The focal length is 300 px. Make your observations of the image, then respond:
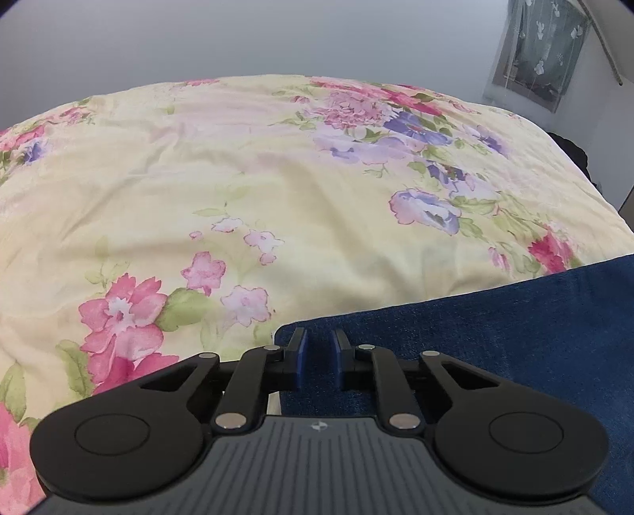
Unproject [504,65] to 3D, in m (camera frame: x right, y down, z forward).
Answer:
(1.291, -1.389, 1.391)

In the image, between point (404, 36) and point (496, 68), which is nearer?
point (404, 36)

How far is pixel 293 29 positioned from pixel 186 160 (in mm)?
1451

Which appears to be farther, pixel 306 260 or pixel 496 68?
pixel 496 68

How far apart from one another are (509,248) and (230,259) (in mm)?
257

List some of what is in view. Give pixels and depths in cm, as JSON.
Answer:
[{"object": "flowered bedspread", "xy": [277, 178], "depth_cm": 27.5}]

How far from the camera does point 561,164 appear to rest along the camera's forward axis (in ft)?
1.541

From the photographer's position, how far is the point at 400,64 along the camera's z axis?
1.398 metres

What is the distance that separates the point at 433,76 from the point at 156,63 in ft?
5.427

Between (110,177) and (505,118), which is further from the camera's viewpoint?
(505,118)

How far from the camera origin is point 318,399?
13.8 cm

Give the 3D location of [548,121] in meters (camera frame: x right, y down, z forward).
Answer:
(1.939, -1.213, 1.694)

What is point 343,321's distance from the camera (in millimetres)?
155

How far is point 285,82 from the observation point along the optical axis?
49.9 cm

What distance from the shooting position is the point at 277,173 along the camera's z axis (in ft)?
0.923

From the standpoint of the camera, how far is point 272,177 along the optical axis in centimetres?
27.7

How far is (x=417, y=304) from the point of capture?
16.8cm
